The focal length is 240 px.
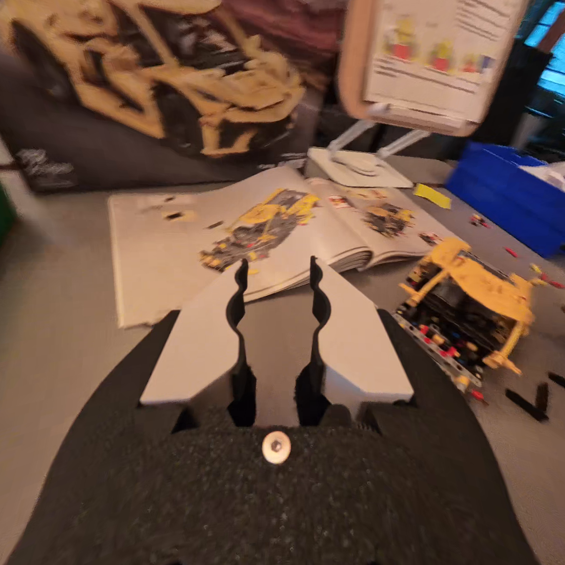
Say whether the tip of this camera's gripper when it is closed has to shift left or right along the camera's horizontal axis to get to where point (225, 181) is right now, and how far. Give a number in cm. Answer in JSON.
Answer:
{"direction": "left", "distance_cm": 8.9}

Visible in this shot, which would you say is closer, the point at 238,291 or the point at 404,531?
the point at 404,531

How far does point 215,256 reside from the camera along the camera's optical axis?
0.860 feet

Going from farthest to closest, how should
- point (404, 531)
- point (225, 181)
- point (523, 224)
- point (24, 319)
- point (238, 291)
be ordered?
point (523, 224) → point (225, 181) → point (24, 319) → point (238, 291) → point (404, 531)

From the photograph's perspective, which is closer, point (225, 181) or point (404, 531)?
point (404, 531)

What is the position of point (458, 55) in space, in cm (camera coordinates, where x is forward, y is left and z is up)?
(38.4, -28.4, 36.7)

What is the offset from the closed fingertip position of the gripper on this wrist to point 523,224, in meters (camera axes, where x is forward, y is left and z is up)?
(0.324, -0.484, 0.103)

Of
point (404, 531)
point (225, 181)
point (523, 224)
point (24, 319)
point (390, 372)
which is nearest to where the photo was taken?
point (404, 531)

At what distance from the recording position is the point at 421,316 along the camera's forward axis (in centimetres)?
26.2

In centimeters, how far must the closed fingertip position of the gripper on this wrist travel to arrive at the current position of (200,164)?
26.0

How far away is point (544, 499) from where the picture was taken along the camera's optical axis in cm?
18.1

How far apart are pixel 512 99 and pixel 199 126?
63.97 inches

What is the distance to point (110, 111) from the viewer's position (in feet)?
0.805

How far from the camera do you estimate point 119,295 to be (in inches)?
8.11

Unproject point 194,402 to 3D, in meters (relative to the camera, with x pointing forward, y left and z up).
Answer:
(0.062, 0.023, -0.031)

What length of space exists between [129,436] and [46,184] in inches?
13.09

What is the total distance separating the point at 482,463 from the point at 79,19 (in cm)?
36.6

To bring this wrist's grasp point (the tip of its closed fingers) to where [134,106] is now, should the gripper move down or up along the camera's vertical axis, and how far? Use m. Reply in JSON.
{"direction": "up", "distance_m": 0.174}

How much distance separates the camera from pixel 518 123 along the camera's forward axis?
125.5cm

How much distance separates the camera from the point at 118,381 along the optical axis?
0.218ft

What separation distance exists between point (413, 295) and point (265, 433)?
0.226 m

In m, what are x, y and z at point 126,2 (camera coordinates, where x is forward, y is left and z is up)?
(0.205, 0.135, 0.242)

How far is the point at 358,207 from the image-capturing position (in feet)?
1.253

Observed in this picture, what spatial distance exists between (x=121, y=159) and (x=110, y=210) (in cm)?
6.3

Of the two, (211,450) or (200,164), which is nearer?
(211,450)

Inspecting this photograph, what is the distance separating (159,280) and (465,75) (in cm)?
58.3

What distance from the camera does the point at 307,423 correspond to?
17.6 cm
